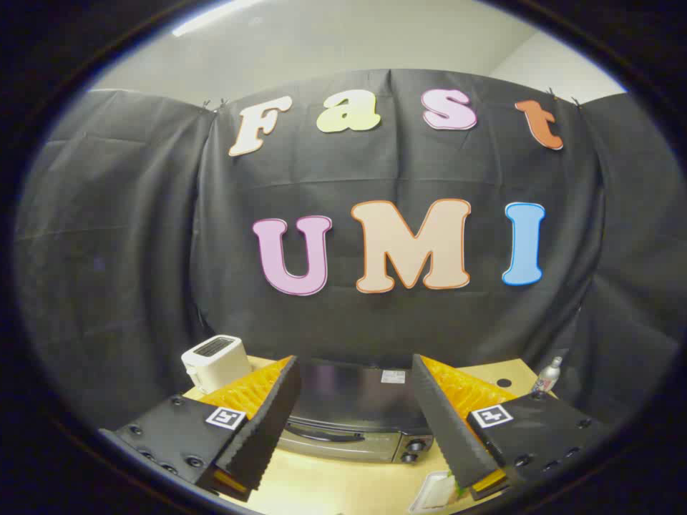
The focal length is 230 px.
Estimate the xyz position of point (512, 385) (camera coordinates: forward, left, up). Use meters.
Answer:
(0.483, -0.525, -0.460)

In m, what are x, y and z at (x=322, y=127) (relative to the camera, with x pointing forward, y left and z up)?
(0.698, 0.083, 0.519)

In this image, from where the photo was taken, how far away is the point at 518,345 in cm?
61.4

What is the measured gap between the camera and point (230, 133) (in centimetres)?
78.9

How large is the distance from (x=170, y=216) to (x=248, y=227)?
1.290 feet

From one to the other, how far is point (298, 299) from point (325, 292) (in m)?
0.103

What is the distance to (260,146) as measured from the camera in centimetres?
76.8

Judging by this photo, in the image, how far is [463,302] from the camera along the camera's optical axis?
65.3 cm

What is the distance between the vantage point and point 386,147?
65.3 centimetres

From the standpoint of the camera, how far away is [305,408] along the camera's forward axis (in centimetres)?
32.7

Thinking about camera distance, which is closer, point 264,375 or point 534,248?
point 264,375

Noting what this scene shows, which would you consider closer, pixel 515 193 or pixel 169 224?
pixel 515 193

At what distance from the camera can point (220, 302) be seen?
851 millimetres

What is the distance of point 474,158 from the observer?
1.937 ft

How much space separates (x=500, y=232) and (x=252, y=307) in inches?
35.71

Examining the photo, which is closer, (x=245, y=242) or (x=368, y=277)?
(x=368, y=277)

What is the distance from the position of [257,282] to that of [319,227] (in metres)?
0.325

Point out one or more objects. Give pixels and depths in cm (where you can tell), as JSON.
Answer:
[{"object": "table", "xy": [343, 486]}, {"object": "oven", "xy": [357, 415], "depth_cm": 30.4}]
